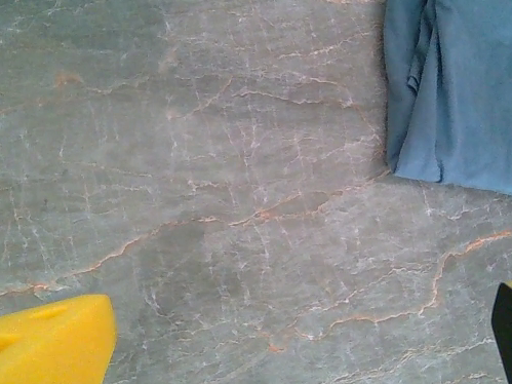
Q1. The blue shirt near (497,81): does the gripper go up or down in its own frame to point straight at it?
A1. down

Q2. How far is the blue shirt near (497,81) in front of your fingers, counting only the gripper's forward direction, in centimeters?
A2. about 29.1 centimeters

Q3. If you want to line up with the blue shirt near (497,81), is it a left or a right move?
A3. right

